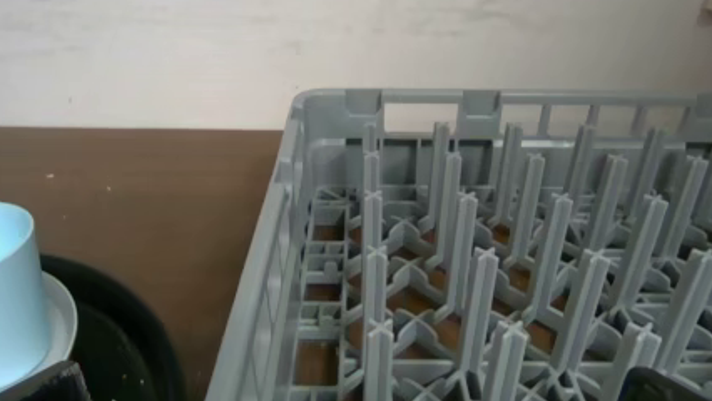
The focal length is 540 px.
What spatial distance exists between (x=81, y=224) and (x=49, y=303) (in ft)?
0.54

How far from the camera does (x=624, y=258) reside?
0.34 m

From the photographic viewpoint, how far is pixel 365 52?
586 mm

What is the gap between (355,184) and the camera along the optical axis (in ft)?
1.54

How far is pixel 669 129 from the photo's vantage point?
0.45m

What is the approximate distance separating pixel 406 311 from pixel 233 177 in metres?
0.26

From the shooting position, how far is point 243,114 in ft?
2.05

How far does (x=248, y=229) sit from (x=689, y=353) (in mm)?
320

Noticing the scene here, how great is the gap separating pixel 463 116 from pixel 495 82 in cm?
17.1

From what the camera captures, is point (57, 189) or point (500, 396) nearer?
point (500, 396)

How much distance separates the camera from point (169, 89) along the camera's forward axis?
24.08 inches

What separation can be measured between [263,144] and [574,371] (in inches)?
15.97

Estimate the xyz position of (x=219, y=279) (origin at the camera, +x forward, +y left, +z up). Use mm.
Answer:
(395, 99, -58)

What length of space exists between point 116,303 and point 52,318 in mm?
38

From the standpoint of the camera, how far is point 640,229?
324mm

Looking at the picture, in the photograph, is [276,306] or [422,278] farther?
[422,278]

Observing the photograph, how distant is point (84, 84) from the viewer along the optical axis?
610 millimetres

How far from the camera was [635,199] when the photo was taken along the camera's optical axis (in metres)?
0.44

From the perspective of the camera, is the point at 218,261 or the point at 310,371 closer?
the point at 310,371

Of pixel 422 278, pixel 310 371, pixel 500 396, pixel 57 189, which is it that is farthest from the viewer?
pixel 57 189

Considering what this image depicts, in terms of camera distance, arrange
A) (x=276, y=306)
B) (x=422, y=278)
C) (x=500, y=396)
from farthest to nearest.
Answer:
1. (x=422, y=278)
2. (x=276, y=306)
3. (x=500, y=396)

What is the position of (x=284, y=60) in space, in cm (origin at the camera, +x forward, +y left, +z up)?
(59.2, 7.8, 15.3)

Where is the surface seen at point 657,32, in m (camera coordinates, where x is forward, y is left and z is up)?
(0.568, -0.316, 0.176)
